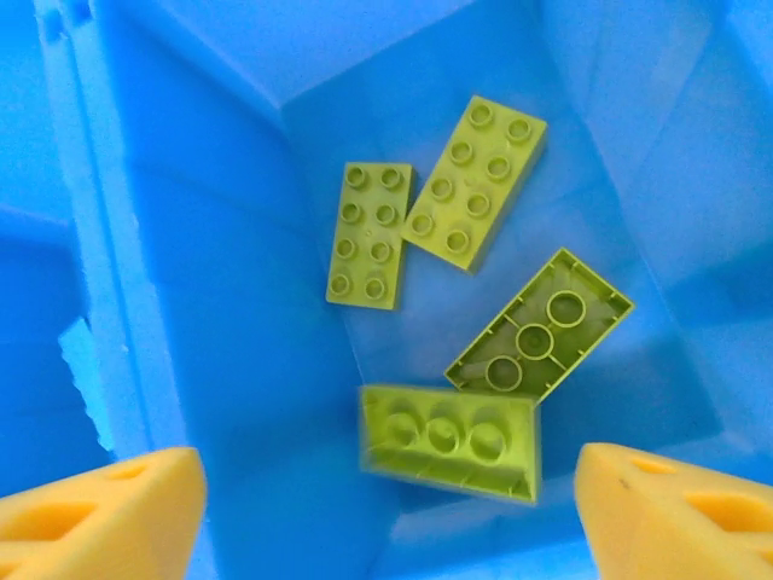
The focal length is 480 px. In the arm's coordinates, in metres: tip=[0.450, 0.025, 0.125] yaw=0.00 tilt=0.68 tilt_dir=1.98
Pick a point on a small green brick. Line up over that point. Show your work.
Small green brick: at (495, 145)
Going straight down, the gripper lands at: (452, 427)
Offset right in the picture ≈ 0.018 m
Offset up in the picture ≈ 0.106 m
Picture right, in the arm's axes = (cos(yaw), sin(yaw)) = (cos(0.00), sin(0.00)) = (1.000, 0.000)
Picture up, in the arm's axes = (-sin(yaw), cos(yaw)) = (0.000, 1.000)
Move = offset right * picture right + offset up * picture up = 0.018 * (1.000, 0.000) + 0.106 * (0.000, 1.000) = (0.018, 0.106) m
Target = tip + move = (0.450, 0.025) + (0.018, 0.106) = (0.468, 0.131) m
Distance to move = sqrt(0.018^2 + 0.106^2) = 0.108 m
Lined up before the move (within 0.02 m)? 0.108 >= 0.02, so no
